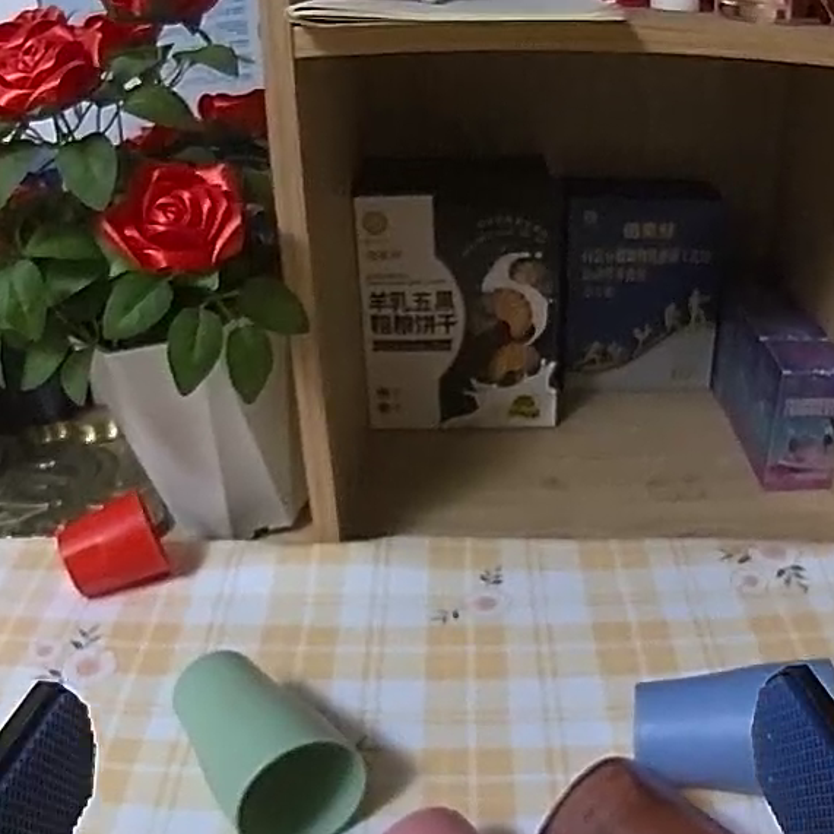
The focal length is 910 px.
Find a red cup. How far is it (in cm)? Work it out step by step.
Location: (116, 544)
Opposite edges: (90, 508), (131, 589)
Size in the image = √((131 - 90)² + (589 - 508)²) = 91 px
Physical size ≈ 6.1 cm
Depth = focal length · physical size / size in the image = 910 · 6.1 / 91 = 61.0 cm
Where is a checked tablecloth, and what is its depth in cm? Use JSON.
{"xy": [574, 624], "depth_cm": 55.6}
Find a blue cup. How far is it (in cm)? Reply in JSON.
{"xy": [698, 726], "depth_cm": 41.0}
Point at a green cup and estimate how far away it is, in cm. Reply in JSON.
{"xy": [269, 755], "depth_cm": 38.5}
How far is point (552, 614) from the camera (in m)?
0.566
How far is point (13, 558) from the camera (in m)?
0.636
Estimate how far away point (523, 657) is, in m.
0.532
